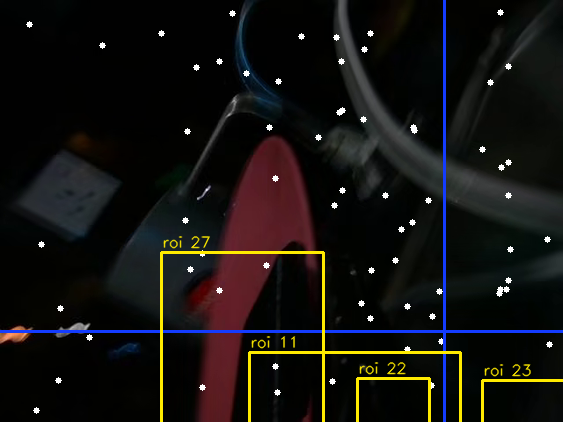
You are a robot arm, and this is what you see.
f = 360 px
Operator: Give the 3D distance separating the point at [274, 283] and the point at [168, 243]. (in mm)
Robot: 253 mm
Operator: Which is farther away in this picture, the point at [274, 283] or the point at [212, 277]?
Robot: the point at [212, 277]
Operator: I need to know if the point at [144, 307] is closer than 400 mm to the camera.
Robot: yes
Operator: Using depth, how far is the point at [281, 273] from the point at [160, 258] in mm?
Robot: 251 mm
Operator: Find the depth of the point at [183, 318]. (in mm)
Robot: 317 mm
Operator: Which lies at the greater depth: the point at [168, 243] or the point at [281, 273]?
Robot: the point at [168, 243]
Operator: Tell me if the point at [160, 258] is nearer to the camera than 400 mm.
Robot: yes
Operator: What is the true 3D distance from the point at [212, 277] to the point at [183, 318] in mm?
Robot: 44 mm
